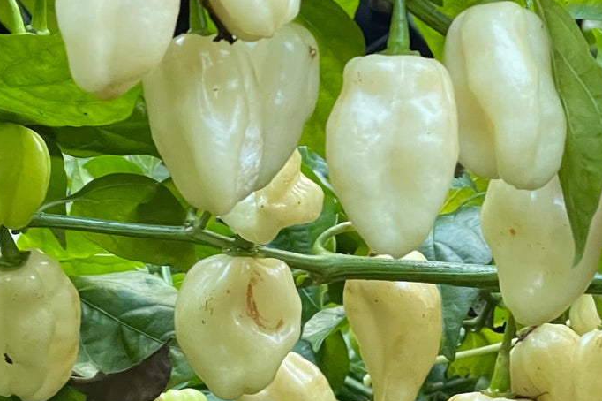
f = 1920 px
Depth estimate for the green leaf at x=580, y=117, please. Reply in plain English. Roughly 45.2 cm from the viewpoint.
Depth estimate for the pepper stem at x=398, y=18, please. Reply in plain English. I'd estimate 46.5 cm.
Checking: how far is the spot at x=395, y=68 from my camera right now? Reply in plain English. It's roughly 45.3 cm from the lens.
